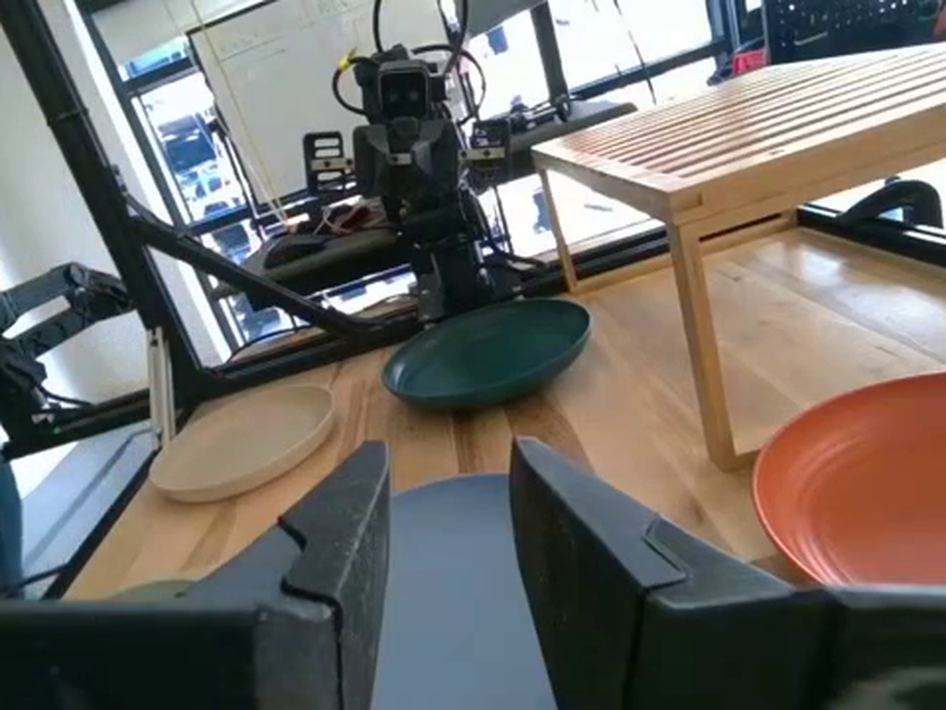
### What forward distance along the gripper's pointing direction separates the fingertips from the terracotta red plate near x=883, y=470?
180 millimetres or so.

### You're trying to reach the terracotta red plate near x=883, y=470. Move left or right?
The answer is right.

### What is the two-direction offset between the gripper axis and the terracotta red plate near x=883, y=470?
Go 235 millimetres to the right and 109 millimetres down.

